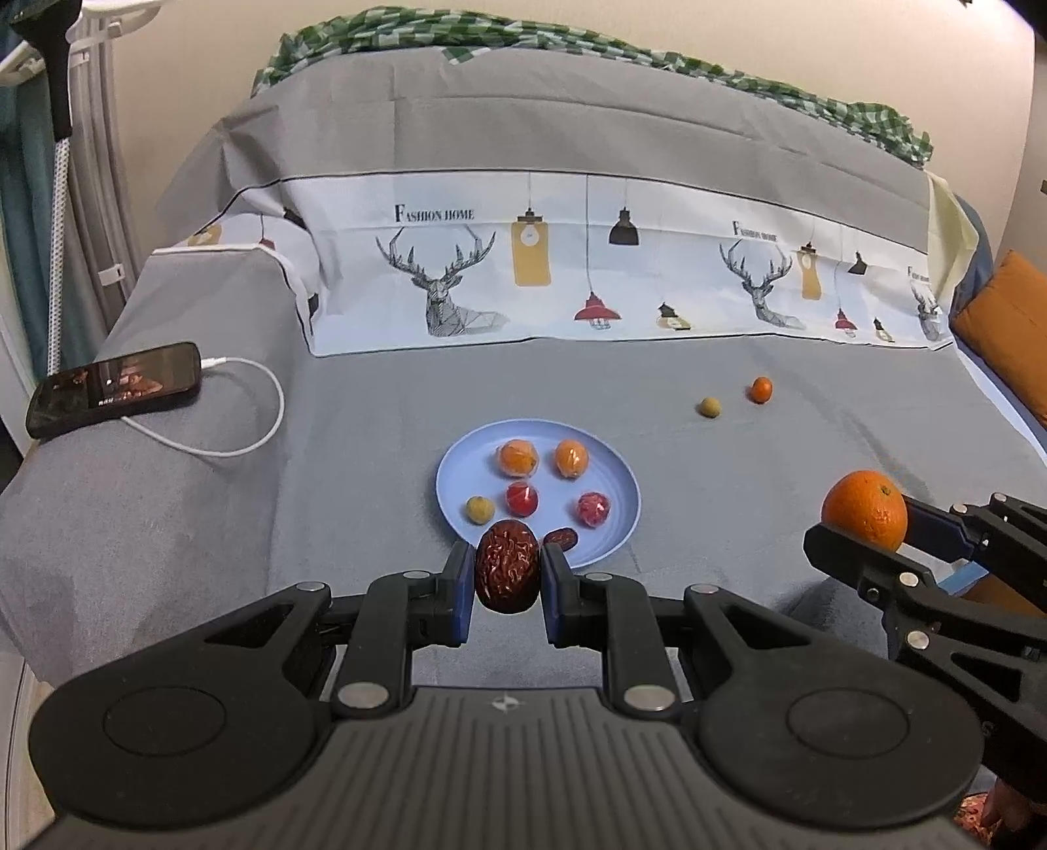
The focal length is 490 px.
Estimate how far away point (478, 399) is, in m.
0.596
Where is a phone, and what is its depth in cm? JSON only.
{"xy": [158, 379], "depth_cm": 30.6}
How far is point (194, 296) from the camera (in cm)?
41.1
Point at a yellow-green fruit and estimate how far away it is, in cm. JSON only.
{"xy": [478, 509], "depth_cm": 44.2}
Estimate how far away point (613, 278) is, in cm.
78.9
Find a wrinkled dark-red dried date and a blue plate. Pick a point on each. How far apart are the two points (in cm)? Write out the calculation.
Wrinkled dark-red dried date: pixel (507, 577), depth ≈ 13.3 cm
Blue plate: pixel (466, 470), depth ≈ 49.2 cm
Offset across the image ≈ 4.3 cm
Depth offset = 49.2 − 13.3 = 35.9 cm
Straight-line distance = √(offset across the image² + depth offset²) = √(4.3² + 35.9²) = 36.2 cm
